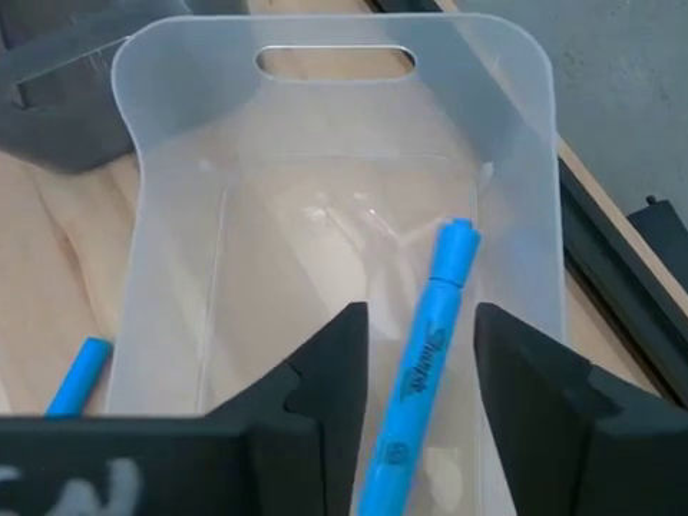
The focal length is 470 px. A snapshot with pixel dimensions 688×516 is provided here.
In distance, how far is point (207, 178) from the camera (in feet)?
0.768

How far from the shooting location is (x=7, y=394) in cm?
21.8

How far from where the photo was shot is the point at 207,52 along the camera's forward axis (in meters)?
0.174

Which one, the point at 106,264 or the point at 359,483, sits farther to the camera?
the point at 106,264

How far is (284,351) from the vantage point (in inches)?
8.21

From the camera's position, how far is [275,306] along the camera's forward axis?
0.703 ft

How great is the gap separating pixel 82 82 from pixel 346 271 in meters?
0.130

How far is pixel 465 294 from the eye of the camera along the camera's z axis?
0.204 meters

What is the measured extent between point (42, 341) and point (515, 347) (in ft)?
0.729

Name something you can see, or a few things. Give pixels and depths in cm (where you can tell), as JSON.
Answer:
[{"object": "blue marker", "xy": [430, 337], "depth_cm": 18.1}, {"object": "clear container", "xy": [334, 187]}]

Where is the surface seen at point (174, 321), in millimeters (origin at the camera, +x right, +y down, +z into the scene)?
(-77, 29, 218)

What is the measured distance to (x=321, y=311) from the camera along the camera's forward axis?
211 millimetres

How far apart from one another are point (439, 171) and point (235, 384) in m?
0.135

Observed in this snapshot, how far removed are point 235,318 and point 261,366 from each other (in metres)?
0.025

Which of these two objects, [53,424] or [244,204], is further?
[244,204]

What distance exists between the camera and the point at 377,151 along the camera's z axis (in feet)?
0.739

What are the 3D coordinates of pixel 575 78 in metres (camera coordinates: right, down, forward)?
(0.584, -0.454, 1.125)
